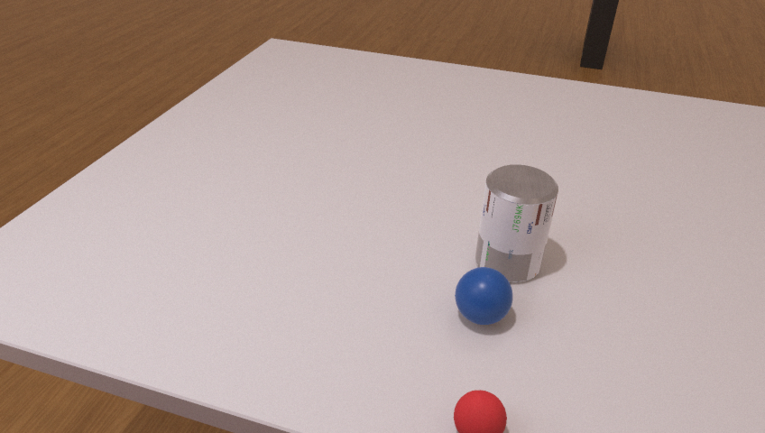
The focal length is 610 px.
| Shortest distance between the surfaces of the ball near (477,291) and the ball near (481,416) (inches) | 4 |
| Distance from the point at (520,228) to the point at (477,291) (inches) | 3 |
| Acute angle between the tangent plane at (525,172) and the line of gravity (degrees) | 90 |
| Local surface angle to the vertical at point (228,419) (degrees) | 0 |
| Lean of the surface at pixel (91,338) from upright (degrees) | 90 |
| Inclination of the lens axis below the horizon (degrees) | 35 |
